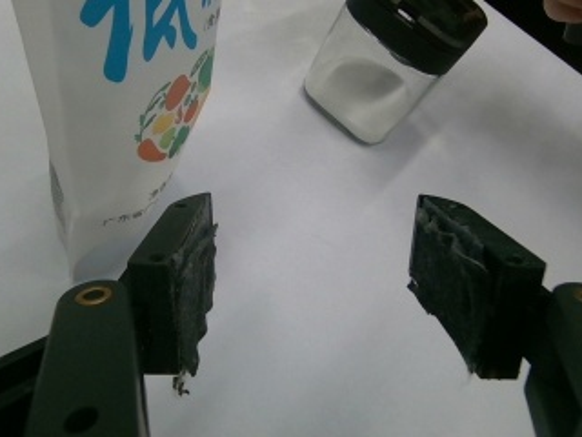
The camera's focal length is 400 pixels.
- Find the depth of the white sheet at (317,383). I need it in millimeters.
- 178 millimetres.
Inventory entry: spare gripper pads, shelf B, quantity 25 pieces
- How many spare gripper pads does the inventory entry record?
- The entry records 25 pieces.
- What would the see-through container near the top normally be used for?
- It is normally used for storing small amounts of dry goods, such as seasoning or powder.
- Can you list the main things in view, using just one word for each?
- Pouch, jar, gripper, table
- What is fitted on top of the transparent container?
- A black lid is on top of it.
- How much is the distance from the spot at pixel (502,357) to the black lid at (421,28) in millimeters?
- 187 millimetres.
